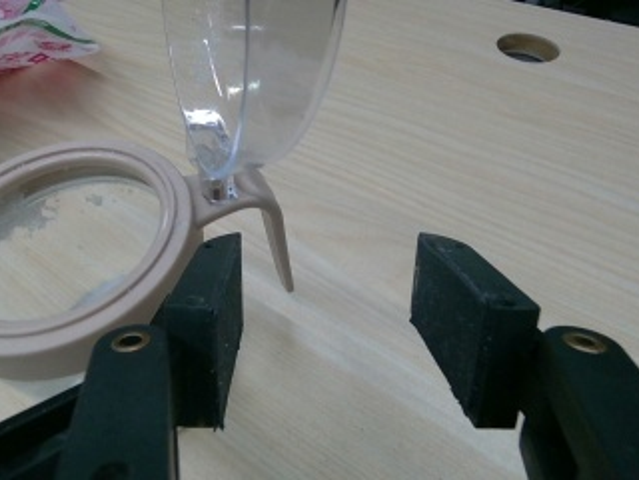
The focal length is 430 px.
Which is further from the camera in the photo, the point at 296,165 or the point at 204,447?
the point at 296,165

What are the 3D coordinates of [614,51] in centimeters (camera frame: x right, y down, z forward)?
(24.0, -15.5, 37.0)

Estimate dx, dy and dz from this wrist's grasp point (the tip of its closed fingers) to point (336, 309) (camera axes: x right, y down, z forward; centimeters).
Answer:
(0.7, 2.5, 9.9)

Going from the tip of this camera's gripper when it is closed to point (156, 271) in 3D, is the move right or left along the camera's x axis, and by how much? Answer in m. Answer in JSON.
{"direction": "left", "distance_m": 0.044}

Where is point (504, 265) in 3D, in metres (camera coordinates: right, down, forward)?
(0.095, 0.013, 0.231)

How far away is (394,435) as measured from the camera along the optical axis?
0.578 feet

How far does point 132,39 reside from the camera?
1.234 feet

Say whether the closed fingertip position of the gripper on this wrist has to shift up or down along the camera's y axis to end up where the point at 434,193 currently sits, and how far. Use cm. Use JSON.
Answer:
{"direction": "up", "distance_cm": 3.6}

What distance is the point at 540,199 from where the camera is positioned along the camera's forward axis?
26.2cm

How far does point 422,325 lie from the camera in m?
0.100

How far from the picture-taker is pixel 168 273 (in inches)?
4.38

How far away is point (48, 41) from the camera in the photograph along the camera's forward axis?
0.924 ft

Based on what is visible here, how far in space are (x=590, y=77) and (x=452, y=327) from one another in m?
0.347

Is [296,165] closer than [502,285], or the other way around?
[502,285]

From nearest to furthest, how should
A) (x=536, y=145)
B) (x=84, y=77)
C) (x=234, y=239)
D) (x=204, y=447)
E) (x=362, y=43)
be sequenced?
1. (x=234, y=239)
2. (x=204, y=447)
3. (x=536, y=145)
4. (x=84, y=77)
5. (x=362, y=43)

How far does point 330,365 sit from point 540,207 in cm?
15.7

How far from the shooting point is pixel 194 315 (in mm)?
70

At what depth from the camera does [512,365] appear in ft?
0.249

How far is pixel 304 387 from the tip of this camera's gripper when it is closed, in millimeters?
93

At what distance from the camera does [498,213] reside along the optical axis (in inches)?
10.00

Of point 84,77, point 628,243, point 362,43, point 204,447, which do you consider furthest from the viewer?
point 362,43

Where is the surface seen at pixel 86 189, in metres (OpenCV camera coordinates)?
(-0.083, -0.018, 0.149)

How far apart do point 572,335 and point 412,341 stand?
13.4cm

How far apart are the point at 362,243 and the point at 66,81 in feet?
0.906

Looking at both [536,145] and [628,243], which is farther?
[536,145]

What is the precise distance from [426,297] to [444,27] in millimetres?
369

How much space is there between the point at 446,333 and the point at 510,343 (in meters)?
0.016
